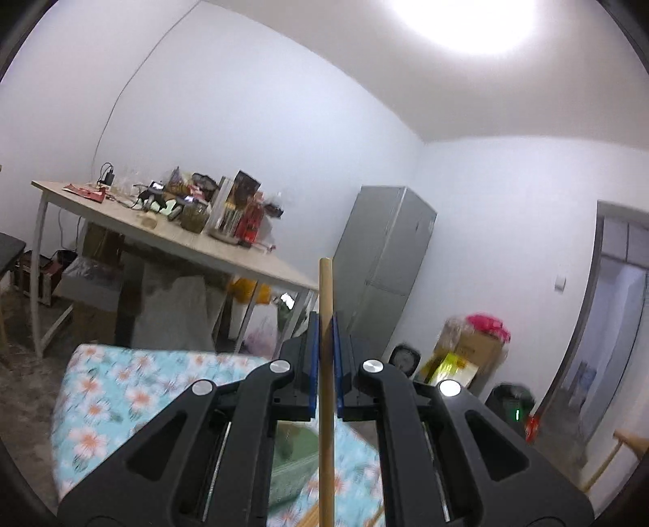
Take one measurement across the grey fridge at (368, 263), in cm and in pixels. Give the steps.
Actual span ~ 84.4 cm
Edges: (336, 251), (414, 281)
Apparent span = sqrt((414 - 336)**2 + (281 - 251)**2) = 84 px
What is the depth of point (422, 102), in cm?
228.0
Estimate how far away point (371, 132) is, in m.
2.491
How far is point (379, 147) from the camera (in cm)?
258.2
